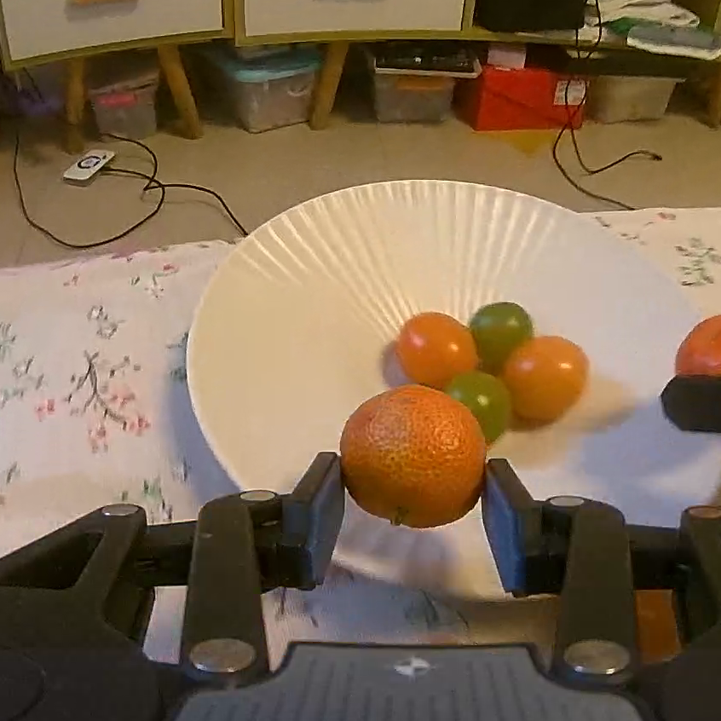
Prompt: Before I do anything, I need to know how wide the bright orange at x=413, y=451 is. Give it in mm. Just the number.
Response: 34

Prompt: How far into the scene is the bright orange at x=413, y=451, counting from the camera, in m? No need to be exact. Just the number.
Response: 0.14

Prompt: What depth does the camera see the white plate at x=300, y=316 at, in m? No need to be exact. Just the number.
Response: 0.26

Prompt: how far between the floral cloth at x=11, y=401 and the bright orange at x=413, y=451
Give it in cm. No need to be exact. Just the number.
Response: 20

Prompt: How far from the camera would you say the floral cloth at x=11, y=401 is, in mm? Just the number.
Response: 238

